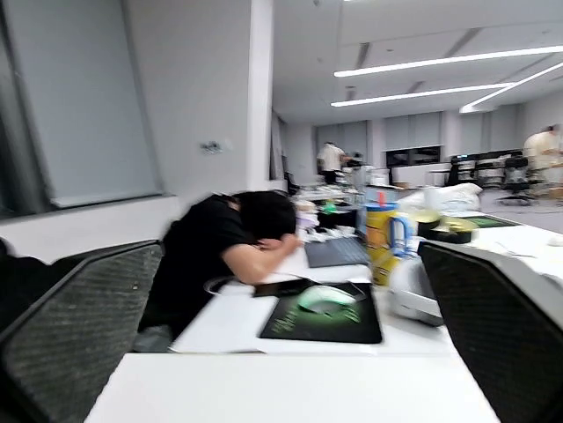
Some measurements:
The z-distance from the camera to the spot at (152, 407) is 0.37 m.
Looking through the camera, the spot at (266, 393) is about 0.38 m away.
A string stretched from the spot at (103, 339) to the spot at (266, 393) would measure 0.38 m.
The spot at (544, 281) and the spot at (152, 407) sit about 0.46 m from each other.
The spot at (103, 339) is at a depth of 0.06 m.
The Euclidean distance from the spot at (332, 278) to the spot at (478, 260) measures 0.73 m.
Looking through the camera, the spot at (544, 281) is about 0.06 m away.
